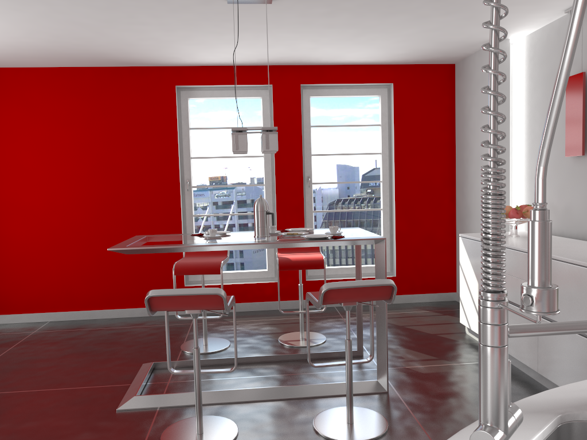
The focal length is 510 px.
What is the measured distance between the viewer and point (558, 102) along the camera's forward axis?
1.87ft

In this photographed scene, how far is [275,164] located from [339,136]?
785mm

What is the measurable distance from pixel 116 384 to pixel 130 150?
2.58m

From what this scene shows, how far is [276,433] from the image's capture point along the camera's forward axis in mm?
2765

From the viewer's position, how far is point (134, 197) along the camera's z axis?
17.4 ft

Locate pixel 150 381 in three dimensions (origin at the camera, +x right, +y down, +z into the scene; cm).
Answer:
(-100, 113, 356)

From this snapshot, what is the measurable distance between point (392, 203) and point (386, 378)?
2706 mm

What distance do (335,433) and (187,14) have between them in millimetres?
2967

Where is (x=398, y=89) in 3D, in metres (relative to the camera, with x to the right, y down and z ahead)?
(1.13, -1.41, 5.47)

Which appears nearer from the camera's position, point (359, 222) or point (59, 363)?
point (59, 363)

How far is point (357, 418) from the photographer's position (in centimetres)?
289

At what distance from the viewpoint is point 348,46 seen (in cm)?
467

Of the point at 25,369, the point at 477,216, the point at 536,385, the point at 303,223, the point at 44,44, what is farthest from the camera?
the point at 303,223

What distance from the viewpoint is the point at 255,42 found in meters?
4.45

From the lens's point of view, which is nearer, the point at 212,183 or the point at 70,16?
the point at 70,16

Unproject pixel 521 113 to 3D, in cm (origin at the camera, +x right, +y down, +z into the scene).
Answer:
(207, -97, 462)

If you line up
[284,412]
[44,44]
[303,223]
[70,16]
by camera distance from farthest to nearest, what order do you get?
[303,223] → [44,44] → [70,16] → [284,412]

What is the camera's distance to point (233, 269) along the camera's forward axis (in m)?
5.56

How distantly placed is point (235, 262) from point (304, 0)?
2956mm

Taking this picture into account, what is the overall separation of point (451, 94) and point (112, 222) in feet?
12.7

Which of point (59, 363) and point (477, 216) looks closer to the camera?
point (59, 363)

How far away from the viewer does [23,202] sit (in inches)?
205

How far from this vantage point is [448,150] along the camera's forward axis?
219 inches
